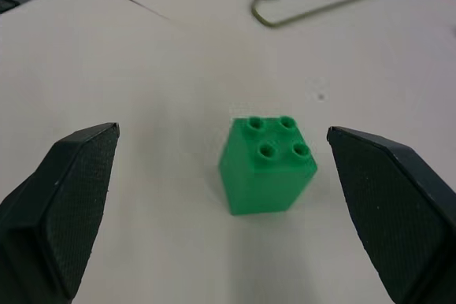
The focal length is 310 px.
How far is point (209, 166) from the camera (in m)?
0.173
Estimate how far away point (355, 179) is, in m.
0.086
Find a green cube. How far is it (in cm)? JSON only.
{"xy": [267, 164], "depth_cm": 13.5}
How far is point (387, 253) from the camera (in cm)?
7.0
